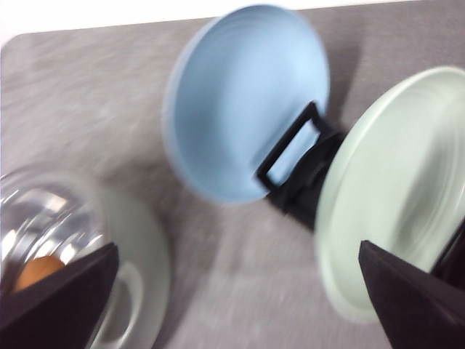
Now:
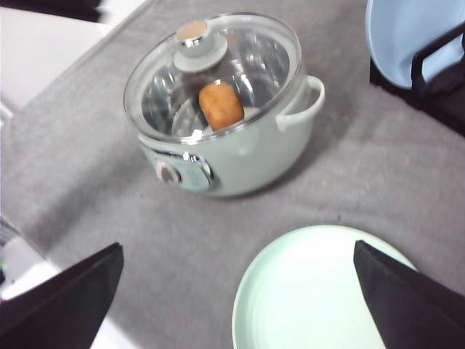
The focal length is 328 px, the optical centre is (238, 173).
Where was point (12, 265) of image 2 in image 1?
out of view
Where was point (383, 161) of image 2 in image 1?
[257, 301]
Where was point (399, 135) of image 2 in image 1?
[269, 257]
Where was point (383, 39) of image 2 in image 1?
[212, 162]
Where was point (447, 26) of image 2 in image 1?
[290, 107]
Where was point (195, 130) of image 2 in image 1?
hidden
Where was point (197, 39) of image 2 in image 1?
out of view
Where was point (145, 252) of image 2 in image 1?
out of view
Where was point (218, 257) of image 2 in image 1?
out of view
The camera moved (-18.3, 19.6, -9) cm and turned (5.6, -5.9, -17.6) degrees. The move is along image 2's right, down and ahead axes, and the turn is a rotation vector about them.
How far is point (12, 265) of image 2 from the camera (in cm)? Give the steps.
Match in image 1: out of view, so can't triangulate
Estimated depth ≈ 51.0 cm
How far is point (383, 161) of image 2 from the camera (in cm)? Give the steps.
Match in image 1: (257, 301)
Lens distortion: small
Without the rotation = (257, 301) rotated by (-5.6, 5.9, 17.6) degrees = (245, 345)
Shift in y = 345 − 161 = 184 px
Pixels from centre = 345 − 173 = 172 px
Depth = (focal length × move down − pixels from centre × move ahead) / shift = (328 × 19.6 − 172 × (-9)) / 184 = (6428.8 − (-1548)) / 184 = 7976.8 / 184 = 43.4 cm
